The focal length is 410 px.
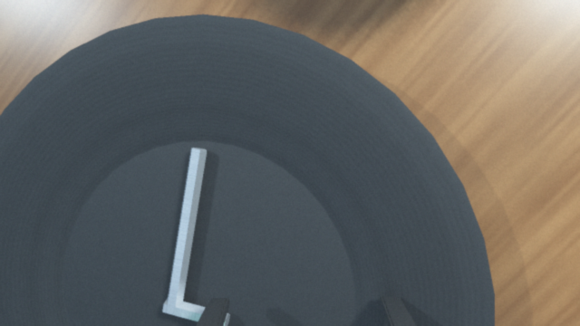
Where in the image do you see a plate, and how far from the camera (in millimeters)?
(274, 190), 179 millimeters

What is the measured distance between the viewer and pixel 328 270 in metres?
0.18

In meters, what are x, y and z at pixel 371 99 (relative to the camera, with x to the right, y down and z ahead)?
(0.031, -0.024, 0.158)

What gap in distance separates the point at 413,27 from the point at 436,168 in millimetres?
60

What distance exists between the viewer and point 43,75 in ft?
0.60

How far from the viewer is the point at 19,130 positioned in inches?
7.41

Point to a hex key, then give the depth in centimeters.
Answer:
[186,242], 18.1 centimeters

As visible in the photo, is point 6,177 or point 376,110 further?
point 6,177

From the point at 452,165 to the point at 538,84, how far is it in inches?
1.76

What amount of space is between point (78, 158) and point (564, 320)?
21.7 centimetres

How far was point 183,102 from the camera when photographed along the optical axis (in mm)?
179

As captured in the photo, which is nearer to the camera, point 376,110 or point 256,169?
point 376,110

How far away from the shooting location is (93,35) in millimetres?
196

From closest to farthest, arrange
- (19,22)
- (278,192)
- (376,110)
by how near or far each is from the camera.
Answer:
(376,110) → (278,192) → (19,22)

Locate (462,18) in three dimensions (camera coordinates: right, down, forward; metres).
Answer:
(0.069, -0.058, 0.165)

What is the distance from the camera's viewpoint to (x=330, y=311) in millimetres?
176

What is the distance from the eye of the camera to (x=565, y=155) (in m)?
0.16

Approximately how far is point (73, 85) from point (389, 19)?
139mm

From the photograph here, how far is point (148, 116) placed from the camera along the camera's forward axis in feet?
0.60
